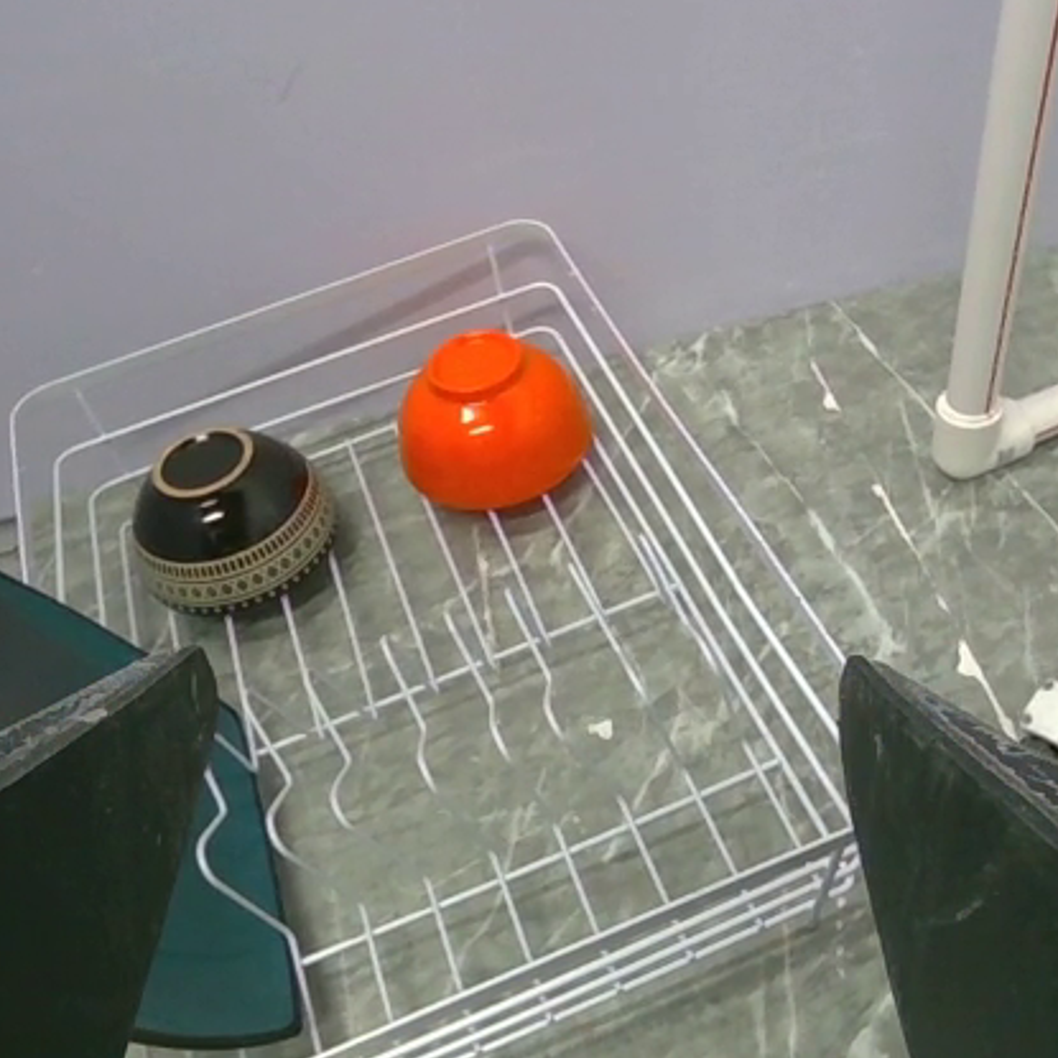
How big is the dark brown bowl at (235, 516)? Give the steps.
True span ≈ 10.1 cm
Edge pixels: (136, 549), (322, 487)
Span in the image = √((322 - 136)² + (549 - 487)²) = 196 px
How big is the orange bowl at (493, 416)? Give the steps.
True span ≈ 10.1 cm
Edge pixels: (401, 421), (587, 421)
Span in the image = 587 - 401 = 186 px
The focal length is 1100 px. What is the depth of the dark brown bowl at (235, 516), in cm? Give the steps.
Distance from the camera = focal length × true span / span in the image = 1100 × 10.1 / 196 = 56.7 cm
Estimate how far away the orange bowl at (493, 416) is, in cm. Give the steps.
Distance from the camera = focal length × true span / span in the image = 1100 × 10.1 / 186 = 59.7 cm
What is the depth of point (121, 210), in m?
0.584
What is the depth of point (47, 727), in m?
0.112
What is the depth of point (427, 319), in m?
0.663
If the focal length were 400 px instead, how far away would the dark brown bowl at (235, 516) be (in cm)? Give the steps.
Distance from the camera = focal length × true span / span in the image = 400 × 10.1 / 196 = 20.6 cm
